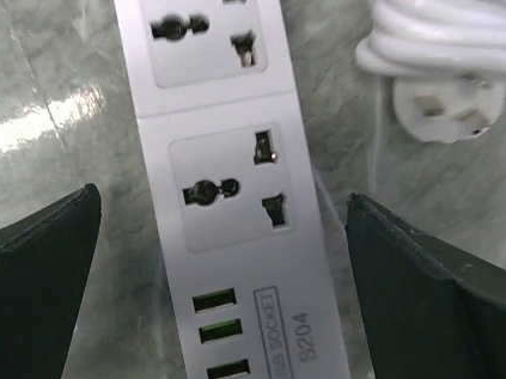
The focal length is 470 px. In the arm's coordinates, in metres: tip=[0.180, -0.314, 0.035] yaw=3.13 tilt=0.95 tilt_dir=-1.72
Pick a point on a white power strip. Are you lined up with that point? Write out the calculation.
White power strip: at (225, 167)
Where the gripper would land, going straight down: (222, 202)
Offset right in the image: about -0.001 m
Offset up in the image: about 0.011 m
Image right, in the arm's axes = (cos(yaw), sin(yaw)) = (cos(3.13), sin(3.13)) = (-1.000, 0.012)
Image up, in the arm's axes = (-sin(yaw), cos(yaw)) = (-0.012, -1.000)
Move = offset right * image right + offset up * image up = -0.001 * (-1.000, 0.012) + 0.011 * (-0.012, -1.000) = (0.001, -0.011) m
Goal = tip + move = (0.180, -0.314) + (0.001, -0.011) = (0.181, -0.325) m
Length of the move = sqrt(0.001^2 + (-0.011)^2) = 0.011 m
Lined up (within 0.02 m)? 0.011 < 0.02, so yes
